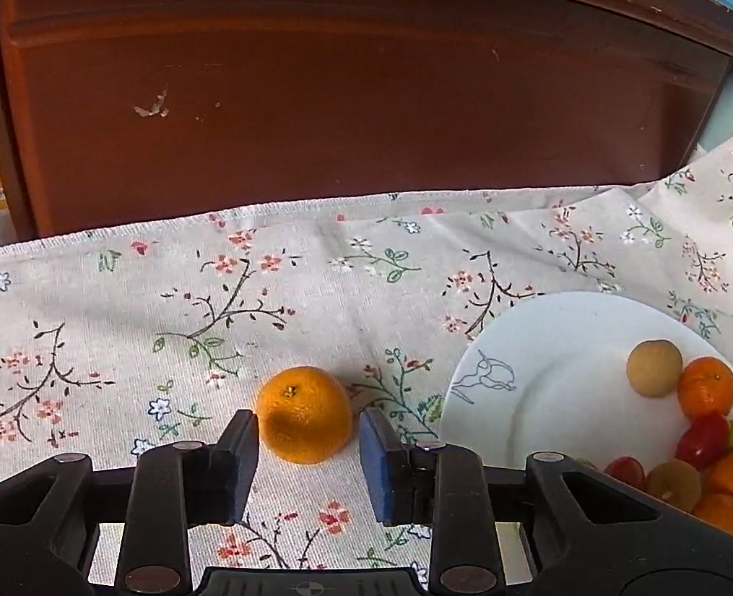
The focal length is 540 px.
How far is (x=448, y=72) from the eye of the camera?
0.780 feet

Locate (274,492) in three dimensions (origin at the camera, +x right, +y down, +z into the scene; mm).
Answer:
(-31, 68, 177)

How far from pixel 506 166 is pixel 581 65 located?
75 mm

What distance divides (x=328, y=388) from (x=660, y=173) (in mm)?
321

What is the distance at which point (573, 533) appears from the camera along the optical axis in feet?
0.235

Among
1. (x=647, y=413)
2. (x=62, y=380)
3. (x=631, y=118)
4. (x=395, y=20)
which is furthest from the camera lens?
(x=631, y=118)

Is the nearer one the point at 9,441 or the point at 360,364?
the point at 9,441

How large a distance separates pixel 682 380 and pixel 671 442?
0.032 m

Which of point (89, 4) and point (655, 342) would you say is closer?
point (89, 4)

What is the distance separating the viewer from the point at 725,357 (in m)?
0.269

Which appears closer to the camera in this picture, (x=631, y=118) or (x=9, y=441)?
(x=9, y=441)

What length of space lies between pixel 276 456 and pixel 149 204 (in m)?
0.131

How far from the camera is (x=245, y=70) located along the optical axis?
0.665 feet

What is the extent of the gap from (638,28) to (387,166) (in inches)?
6.62

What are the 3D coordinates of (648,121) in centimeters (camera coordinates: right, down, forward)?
(19.1, -11.5, 31.2)

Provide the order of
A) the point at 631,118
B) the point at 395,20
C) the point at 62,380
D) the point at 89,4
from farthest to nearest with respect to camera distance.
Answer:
the point at 631,118 → the point at 395,20 → the point at 62,380 → the point at 89,4

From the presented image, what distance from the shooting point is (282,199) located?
26.3 centimetres

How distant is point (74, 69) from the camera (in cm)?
17.3

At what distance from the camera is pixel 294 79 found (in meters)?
0.214

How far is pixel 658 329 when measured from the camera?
25.6 cm

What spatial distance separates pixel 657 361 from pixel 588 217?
0.135 m

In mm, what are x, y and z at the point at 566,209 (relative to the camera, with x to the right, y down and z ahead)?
(132, -57, 333)

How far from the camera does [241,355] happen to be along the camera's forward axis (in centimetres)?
20.9
